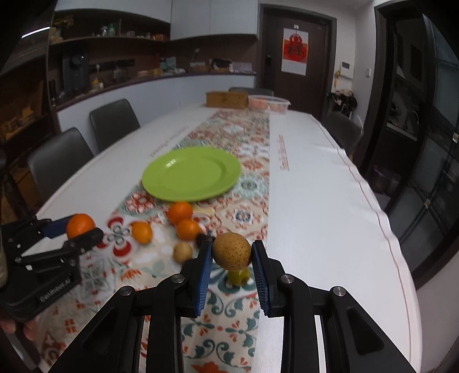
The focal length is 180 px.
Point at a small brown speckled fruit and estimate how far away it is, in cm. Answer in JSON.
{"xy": [231, 249], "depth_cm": 10.7}
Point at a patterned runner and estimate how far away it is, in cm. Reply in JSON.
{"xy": [219, 341], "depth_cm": 14.5}
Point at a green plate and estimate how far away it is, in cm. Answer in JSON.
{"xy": [188, 174], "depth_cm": 38.3}
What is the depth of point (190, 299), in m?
0.064
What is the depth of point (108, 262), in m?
0.207
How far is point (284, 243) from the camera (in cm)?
25.5
